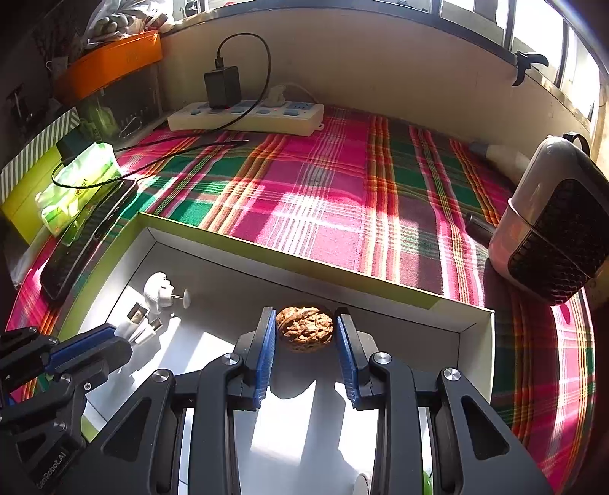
depth to the brown walnut at (305, 329): 10.6 cm
3D distance between the brown walnut at (305, 329) and the power strip at (249, 118): 28.7 cm
the power strip at (249, 118) depth value: 27.4 cm
point (154, 102) camera range: 35.1 cm
depth excess of point (347, 114) over point (416, 206): 13.5 cm
point (373, 155) depth from viewpoint: 25.2 cm
